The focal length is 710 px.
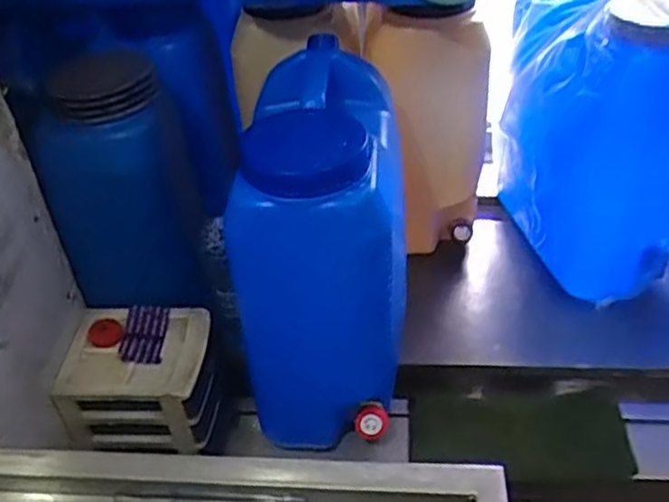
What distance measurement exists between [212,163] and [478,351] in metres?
0.49

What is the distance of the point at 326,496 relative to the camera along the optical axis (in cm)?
60.3

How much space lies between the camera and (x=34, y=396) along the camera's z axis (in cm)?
78.7

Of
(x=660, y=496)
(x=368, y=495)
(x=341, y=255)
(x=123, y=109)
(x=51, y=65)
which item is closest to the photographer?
(x=368, y=495)

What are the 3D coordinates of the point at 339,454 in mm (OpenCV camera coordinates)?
(6, 270, 938)

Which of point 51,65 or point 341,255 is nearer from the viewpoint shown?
point 341,255

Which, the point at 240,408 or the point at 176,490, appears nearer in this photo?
the point at 176,490

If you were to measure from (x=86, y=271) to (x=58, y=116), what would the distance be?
203mm

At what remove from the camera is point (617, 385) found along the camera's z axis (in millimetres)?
1024

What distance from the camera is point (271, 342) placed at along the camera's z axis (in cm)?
83.8

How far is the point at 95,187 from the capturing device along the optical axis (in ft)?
2.73

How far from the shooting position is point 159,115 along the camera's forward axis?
2.762 ft

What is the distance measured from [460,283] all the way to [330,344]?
426mm

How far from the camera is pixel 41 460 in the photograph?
63.4 cm

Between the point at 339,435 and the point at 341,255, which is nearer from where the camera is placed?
the point at 341,255

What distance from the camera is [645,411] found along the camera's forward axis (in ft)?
3.16

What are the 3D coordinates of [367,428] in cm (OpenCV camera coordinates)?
(4.1, 22.4, 89.4)

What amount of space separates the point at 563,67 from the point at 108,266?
0.66 meters

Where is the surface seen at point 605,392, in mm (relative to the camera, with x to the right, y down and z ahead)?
(387, 202, 1014)

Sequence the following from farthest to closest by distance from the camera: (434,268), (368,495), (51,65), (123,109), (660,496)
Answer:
(434,268) > (51,65) > (660,496) > (123,109) > (368,495)

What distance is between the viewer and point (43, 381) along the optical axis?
2.660 feet

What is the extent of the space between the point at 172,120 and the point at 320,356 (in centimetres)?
35.2

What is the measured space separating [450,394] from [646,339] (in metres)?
0.32
